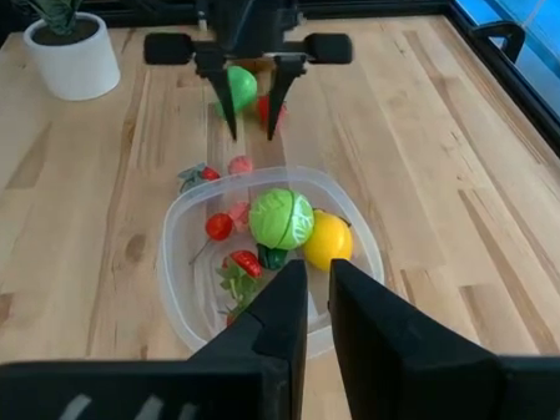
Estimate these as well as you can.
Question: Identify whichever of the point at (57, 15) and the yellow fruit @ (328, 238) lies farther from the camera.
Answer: point at (57, 15)

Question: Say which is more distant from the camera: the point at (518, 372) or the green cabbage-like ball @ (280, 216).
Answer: green cabbage-like ball @ (280, 216)

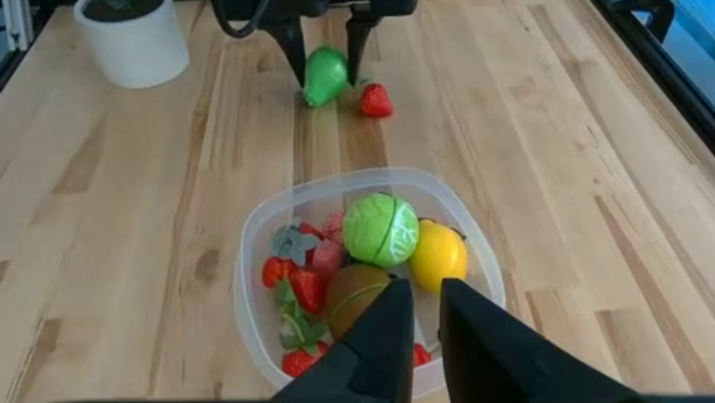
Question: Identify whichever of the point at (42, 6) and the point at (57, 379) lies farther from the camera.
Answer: point at (42, 6)

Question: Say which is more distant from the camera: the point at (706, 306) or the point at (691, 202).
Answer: point at (691, 202)

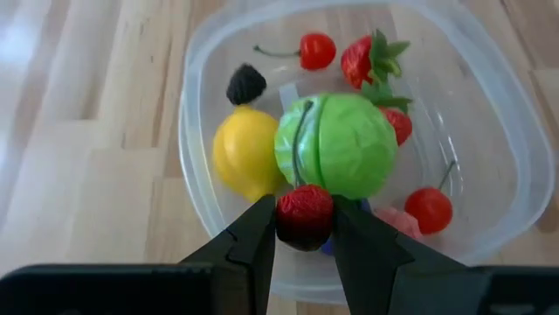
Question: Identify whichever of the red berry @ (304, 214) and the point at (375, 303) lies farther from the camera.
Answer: red berry @ (304, 214)

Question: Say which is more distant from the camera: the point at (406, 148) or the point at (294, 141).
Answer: point at (406, 148)

